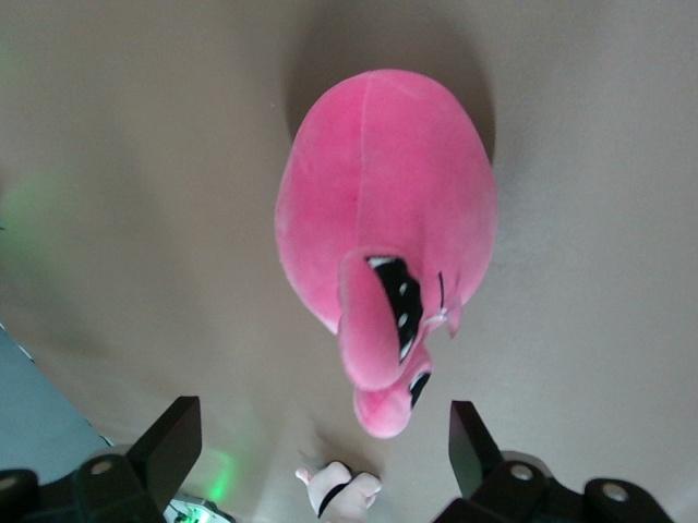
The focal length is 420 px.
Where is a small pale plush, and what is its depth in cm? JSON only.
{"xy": [340, 498], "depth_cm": 67.0}
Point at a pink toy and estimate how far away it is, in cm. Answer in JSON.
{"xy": [386, 206], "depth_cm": 20.6}
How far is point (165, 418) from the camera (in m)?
0.13
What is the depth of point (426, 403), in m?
0.53
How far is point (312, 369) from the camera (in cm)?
54.7
